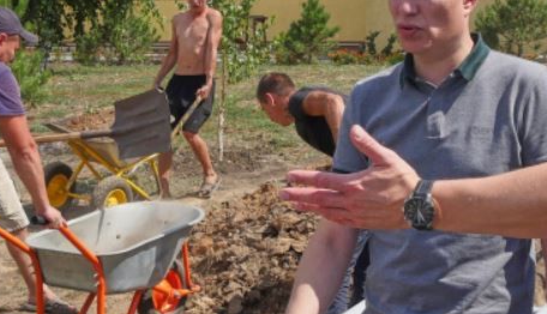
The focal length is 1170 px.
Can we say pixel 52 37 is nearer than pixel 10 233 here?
No

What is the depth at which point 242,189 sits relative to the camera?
10709 millimetres

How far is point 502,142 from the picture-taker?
8.62ft

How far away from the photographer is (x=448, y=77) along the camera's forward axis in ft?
8.83

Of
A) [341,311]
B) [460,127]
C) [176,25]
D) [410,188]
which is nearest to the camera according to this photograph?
[410,188]

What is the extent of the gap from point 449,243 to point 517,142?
279 mm

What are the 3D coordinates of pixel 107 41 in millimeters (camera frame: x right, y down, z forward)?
(-3606, -2520, 25644)

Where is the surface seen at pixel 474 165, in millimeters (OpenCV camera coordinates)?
(451, 20, 2612)

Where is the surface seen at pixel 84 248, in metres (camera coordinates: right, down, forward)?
(-0.97, 0.47, 6.10)

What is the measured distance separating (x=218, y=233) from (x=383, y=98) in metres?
5.55

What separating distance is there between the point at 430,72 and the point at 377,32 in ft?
92.5

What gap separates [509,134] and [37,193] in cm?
364

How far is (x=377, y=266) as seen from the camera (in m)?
2.77

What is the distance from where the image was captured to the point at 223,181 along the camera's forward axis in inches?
435

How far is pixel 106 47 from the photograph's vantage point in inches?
1098

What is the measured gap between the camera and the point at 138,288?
21.0 feet

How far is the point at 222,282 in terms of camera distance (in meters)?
7.48

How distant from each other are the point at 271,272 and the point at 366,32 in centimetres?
2622

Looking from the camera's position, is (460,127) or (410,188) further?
(460,127)

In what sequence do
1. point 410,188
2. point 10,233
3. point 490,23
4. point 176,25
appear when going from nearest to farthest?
point 410,188 → point 10,233 → point 176,25 → point 490,23

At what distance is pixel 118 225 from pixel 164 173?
314 cm

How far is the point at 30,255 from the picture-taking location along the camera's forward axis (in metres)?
6.53

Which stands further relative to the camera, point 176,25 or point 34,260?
point 176,25
